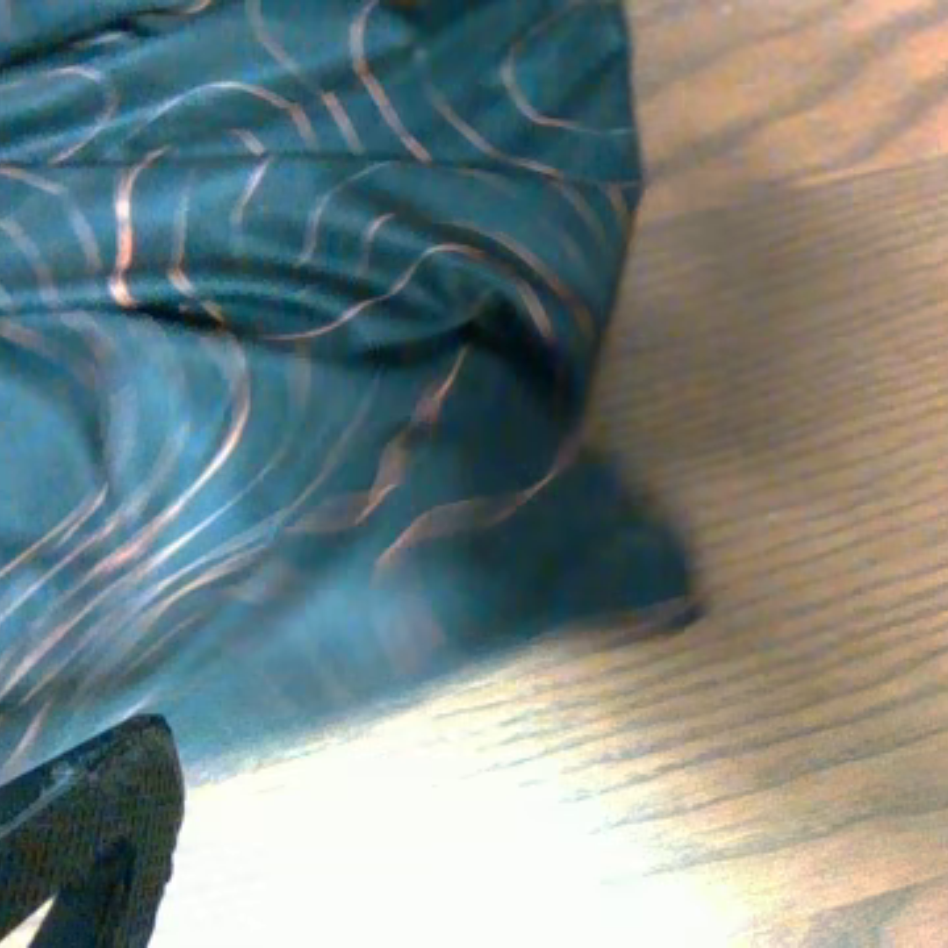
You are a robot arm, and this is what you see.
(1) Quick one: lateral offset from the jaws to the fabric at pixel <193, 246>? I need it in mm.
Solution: It comes to 108 mm to the left.
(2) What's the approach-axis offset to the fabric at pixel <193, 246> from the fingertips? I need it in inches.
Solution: About 6.3 in along the axis.
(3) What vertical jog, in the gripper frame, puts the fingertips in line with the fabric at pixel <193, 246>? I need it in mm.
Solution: Move 31 mm up.
